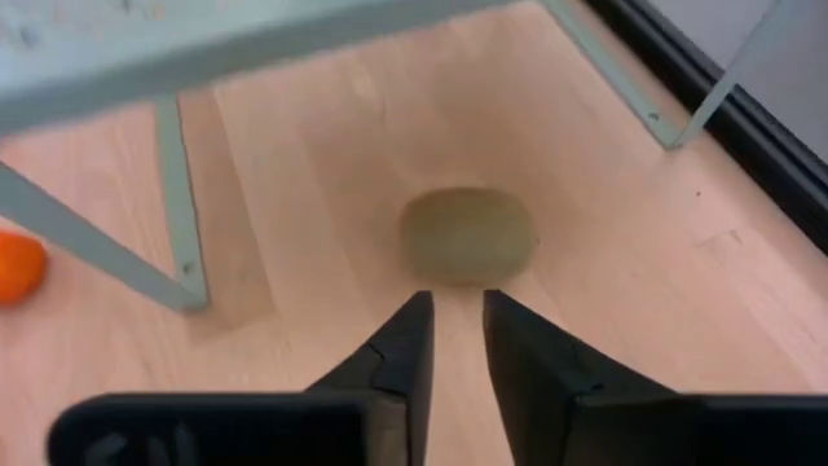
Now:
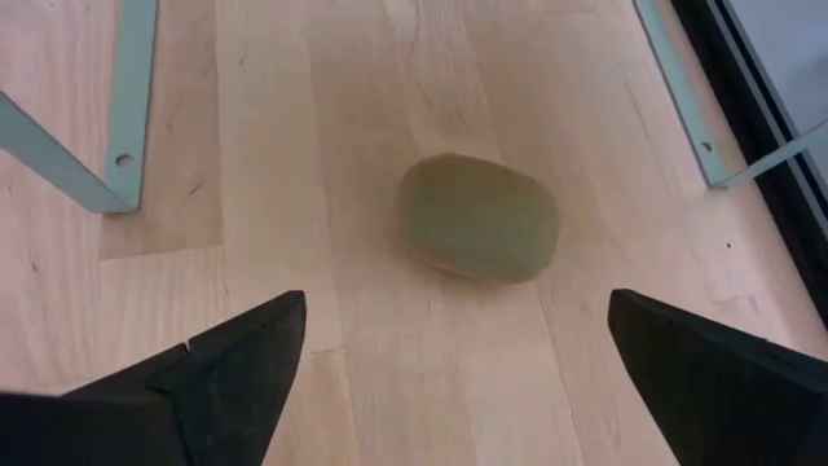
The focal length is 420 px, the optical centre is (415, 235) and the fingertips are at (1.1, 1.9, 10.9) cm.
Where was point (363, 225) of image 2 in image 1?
[381, 266]
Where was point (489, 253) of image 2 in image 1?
[484, 259]
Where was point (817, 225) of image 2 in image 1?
[766, 154]
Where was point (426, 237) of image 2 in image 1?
[432, 261]
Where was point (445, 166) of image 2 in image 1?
[428, 202]
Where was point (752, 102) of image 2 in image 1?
[676, 67]
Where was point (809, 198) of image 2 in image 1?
[752, 133]
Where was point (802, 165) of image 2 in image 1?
[736, 105]
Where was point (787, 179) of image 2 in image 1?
[729, 121]
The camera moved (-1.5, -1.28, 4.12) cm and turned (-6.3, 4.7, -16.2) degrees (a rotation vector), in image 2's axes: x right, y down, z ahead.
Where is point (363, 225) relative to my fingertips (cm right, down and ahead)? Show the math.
In image 1: (381, 266)
Lens distortion: small
With the camera's turn undone = (381, 266) rotated by (6.3, -4.7, 16.2) degrees = (346, 205)
Shift in y = 205 - 225 = -20 px
Pixels from centre = 205 - 235 = -30 px
Depth = (focal length * move down - pixels from centre * move ahead) / shift = (420 * (-1.28) - (-30) * 4.12) / (-20) = (-537.6 - (-123.6)) / (-20) = -414 / (-20) = 20.7 cm
Right of the camera = (x - centre x) * depth / focal length = (363 - 415) * 20.7 / 420 = -2.6 cm
Down from the camera = (y - centre y) * depth / focal length = (225 - 235) * 20.7 / 420 = -0.5 cm
From the fingertips = (right, down, depth) - fingertips = (-2.6, -0.5, 20.7) - (1.1, 1.9, 10.9) = (-3.7, -2.4, 9.8) cm
Between the fingers? no
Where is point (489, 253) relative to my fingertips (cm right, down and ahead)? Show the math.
In image 1: (484, 259)
Lens distortion: small
With the camera's turn undone = (484, 259) rotated by (6.3, -4.7, 16.2) degrees = (446, 227)
Shift in x = 446 - 489 = -43 px
Pixels from centre = 446 - 415 = 31 px
Depth = (focal length * move right - pixels from centre * move ahead) / shift = (420 * (-1.5) - 31 * 4.12) / (-43) = (-630 - 127.72) / (-43) = -757.72 / (-43) = 17.6 cm
Right of the camera = (x - centre x) * depth / focal length = (489 - 415) * 17.6 / 420 = 3.1 cm
Down from the camera = (y - centre y) * depth / focal length = (253 - 235) * 17.6 / 420 = 0.8 cm
From the fingertips = (right, down, depth) - fingertips = (3.1, 0.8, 17.6) - (1.1, 1.9, 10.9) = (2.0, -1.1, 6.7) cm
Between the fingers? no
